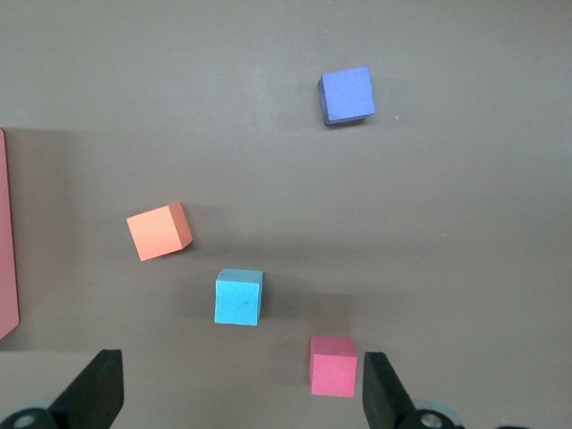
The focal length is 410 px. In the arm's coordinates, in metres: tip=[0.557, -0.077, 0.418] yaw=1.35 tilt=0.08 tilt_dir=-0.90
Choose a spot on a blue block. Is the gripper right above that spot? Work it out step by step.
Blue block: pixel (238, 286)
Where the gripper would land: (277, 206)
Gap right in the image ≈ -0.051 m
Gap up in the image ≈ -0.096 m
Image right, in the arm's axes = (cos(yaw), sin(yaw)) = (cos(1.35), sin(1.35)) = (0.219, 0.976)
Image up, in the arm's axes = (-sin(yaw), cos(yaw)) = (-0.976, 0.219)
Move = gap right × image right + gap up × image up = -0.051 × (0.219, 0.976) + (-0.096) × (-0.976, 0.219) = (0.083, -0.071) m
New position = tip + move = (0.557, -0.077) + (0.083, -0.071) = (0.640, -0.148) m
Length of the move = √(0.083² + (-0.071)²) = 0.109 m
Lined up (within 0.02 m)? 0.109 ≥ 0.02, so no
